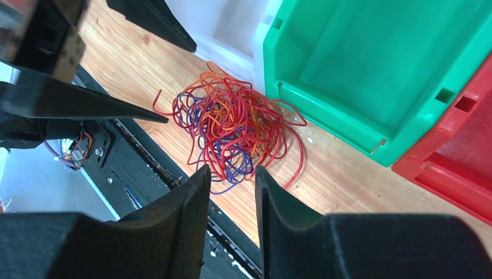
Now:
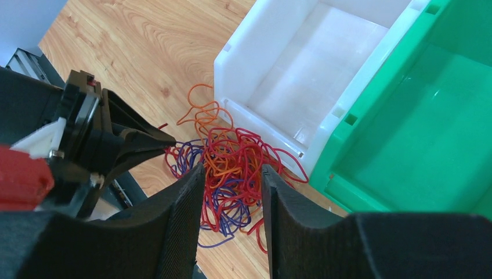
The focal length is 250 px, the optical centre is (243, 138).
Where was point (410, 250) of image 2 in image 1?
on the gripper
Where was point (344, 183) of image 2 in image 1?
[291, 89]
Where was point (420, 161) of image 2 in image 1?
[373, 57]
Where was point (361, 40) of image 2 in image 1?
out of view
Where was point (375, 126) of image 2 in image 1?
[330, 30]
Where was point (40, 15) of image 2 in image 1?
out of view
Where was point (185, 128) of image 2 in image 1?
[168, 69]
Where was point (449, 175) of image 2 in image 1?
[401, 66]
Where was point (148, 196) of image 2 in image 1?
[150, 135]
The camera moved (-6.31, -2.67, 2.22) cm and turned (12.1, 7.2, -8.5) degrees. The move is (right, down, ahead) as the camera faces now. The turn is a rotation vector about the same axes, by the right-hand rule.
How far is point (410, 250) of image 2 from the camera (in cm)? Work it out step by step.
In image 1: it moves with the camera, so can't triangulate
Depth: about 3.1 cm
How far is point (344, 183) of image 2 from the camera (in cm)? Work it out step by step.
In image 1: (291, 89)
Lens distortion: small
Corrected for the turn = (291, 89) rotated by (-12.1, -7.2, 8.5) degrees = (261, 148)
Shift in x = 261 - 344 = -83 px
Pixels from centre = 261 - 243 = 18 px
Depth = (focal length * move right - pixels from centre * move ahead) / shift = (250 * (-6.31) - 18 * 2.22) / (-83) = (-1577.5 - 39.96) / (-83) = -1617.46 / (-83) = 19.5 cm
